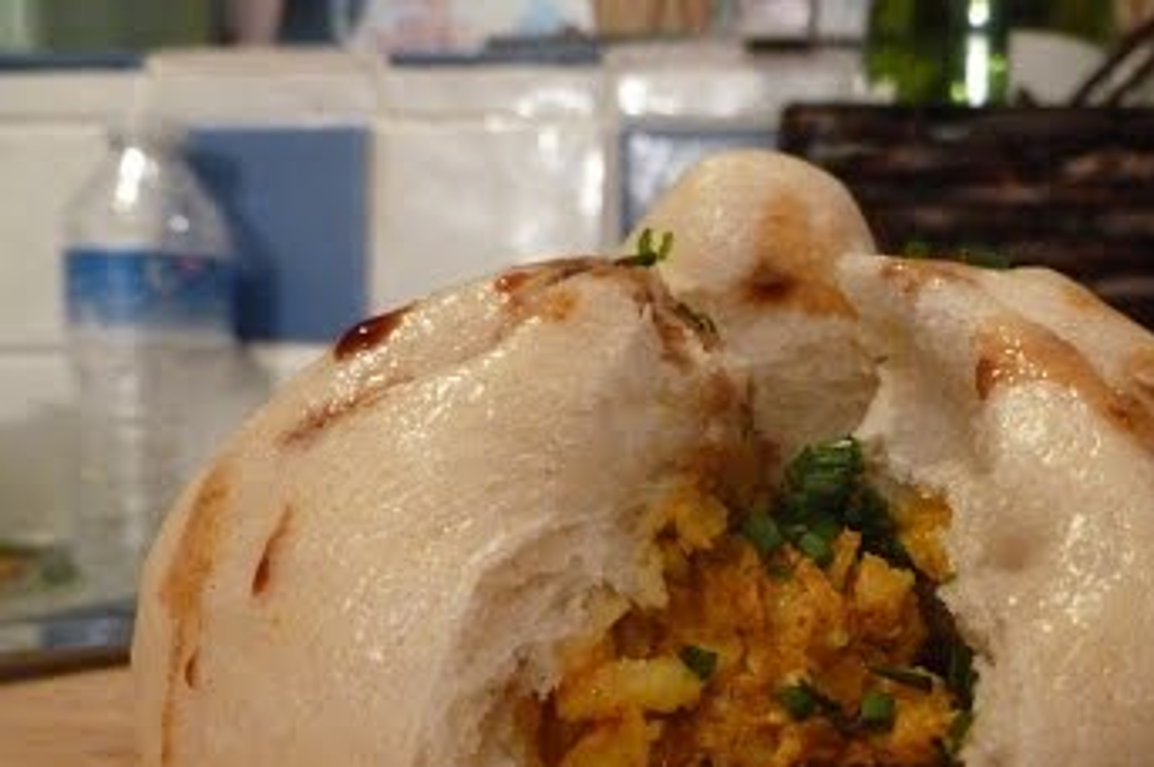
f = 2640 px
Let me know whether the plastic water bottle at pixel 142,344 is farther from the camera than 200 centimetres. No
Roughly how far is the plastic water bottle at pixel 142,344 from the spot at 1017,408 in the actual scene? Answer in centimeters. 56.1 centimetres
Depth reading at the spot at 307,644? Answer in centimeters. 50.4 centimetres
Which has the larger distance to the camera, the spot at 15,482 or the spot at 1017,408? The spot at 15,482
Length of the straight line joining the spot at 307,644 and the spot at 28,358? Answer in centimeters. 61.8 centimetres
How far from the camera would you say the spot at 28,358 is? Answer in centimeters. 107.1 centimetres
